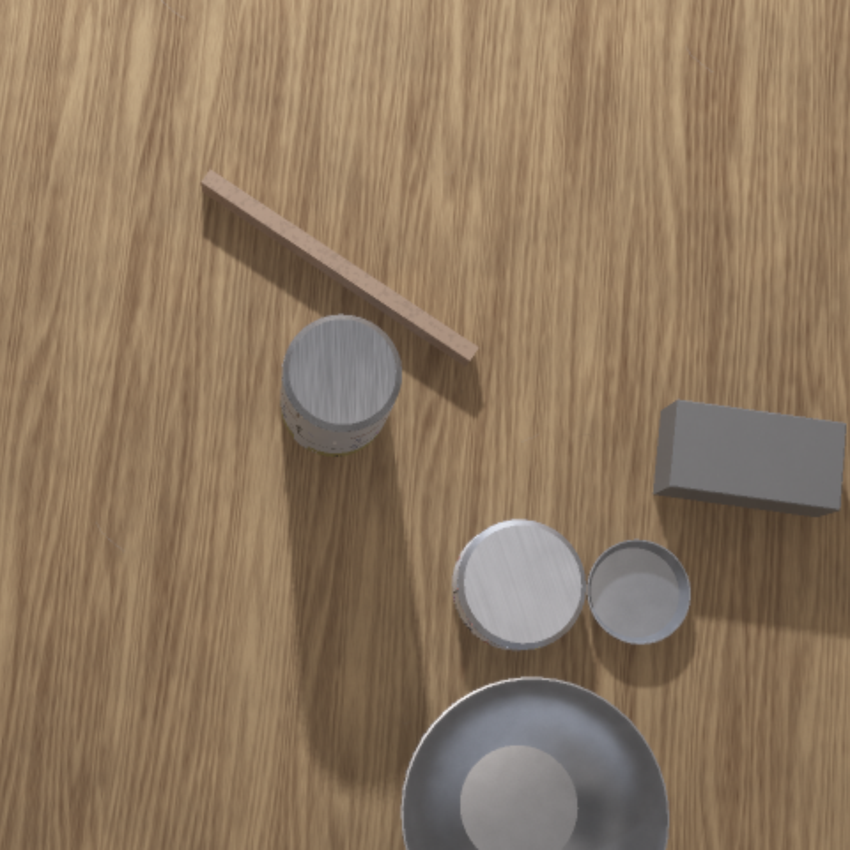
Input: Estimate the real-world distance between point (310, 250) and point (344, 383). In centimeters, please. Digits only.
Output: 14.3
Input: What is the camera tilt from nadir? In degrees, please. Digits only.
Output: 12
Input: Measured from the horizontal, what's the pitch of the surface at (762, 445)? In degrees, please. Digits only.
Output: 0
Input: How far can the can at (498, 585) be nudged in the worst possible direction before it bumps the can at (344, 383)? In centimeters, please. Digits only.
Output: 9.5
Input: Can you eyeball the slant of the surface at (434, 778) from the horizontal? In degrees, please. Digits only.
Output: 42
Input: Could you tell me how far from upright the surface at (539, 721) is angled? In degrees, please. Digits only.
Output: 51
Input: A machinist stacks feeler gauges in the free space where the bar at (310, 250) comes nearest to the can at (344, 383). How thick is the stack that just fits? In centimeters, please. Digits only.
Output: 3.6
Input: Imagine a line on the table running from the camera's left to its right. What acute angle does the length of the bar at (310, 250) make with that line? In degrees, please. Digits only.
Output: 33
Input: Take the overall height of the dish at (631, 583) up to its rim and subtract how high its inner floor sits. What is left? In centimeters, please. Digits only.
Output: 1.1
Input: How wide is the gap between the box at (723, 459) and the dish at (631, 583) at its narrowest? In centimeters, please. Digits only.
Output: 3.4
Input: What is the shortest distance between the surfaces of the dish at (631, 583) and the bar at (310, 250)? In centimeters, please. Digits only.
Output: 15.6
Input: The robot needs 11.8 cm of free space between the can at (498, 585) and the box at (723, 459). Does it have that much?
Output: No.
